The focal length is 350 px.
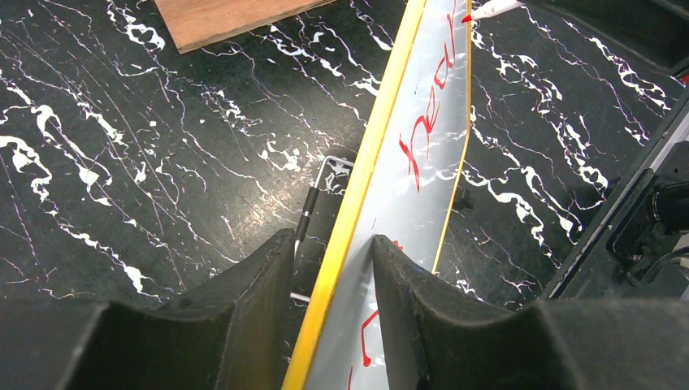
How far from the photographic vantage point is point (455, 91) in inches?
9.39

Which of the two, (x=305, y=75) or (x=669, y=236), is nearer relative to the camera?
(x=305, y=75)

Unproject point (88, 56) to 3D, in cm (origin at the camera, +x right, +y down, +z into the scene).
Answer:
(-25.8, -14.7, 35.8)

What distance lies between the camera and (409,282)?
0.294 ft

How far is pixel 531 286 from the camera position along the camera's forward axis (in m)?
0.408

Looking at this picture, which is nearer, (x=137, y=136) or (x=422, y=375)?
(x=422, y=375)

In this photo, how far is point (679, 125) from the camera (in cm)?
48.0

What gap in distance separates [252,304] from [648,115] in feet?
1.991

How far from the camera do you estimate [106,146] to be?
34.9cm

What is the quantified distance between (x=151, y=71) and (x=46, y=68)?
0.099 m

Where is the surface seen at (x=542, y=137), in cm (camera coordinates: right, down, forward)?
(25.7, -7.6, 43.7)

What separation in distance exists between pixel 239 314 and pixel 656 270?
561 mm

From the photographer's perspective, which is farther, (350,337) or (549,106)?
(549,106)

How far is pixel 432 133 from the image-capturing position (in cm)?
20.4

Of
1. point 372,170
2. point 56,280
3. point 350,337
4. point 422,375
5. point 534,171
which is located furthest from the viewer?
point 534,171

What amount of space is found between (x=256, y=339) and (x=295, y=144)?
318 millimetres

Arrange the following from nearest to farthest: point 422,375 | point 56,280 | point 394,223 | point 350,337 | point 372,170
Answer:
1. point 422,375
2. point 372,170
3. point 350,337
4. point 394,223
5. point 56,280

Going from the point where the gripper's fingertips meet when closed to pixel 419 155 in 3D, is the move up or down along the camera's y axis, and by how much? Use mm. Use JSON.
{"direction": "up", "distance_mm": 41}

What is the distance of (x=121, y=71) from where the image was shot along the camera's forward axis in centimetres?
36.1

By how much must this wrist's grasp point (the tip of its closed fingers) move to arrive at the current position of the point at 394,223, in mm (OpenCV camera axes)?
(29, -6, 17)

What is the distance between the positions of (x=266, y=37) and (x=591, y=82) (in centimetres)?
42.5

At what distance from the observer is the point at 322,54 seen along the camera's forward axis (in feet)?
1.320

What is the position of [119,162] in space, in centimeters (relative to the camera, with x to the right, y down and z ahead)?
(-21.9, -3.6, 34.9)

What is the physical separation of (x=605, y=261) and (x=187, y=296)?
51.0 centimetres

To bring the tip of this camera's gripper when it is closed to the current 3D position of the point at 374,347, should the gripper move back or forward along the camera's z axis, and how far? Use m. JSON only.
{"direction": "forward", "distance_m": 0.027}

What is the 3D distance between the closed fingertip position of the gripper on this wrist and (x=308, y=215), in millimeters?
226

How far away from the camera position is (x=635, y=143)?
46.1 cm
